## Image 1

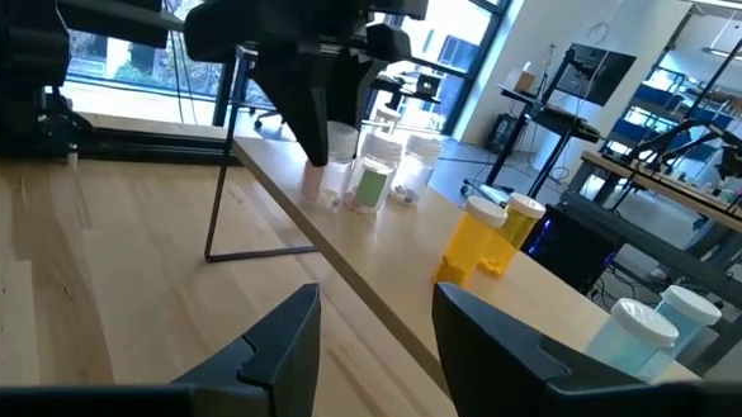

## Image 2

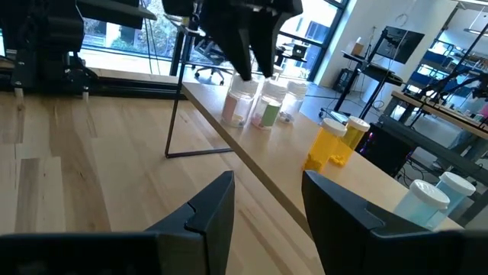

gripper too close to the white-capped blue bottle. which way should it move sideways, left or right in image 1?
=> Left.
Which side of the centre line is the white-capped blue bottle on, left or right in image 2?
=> Right.
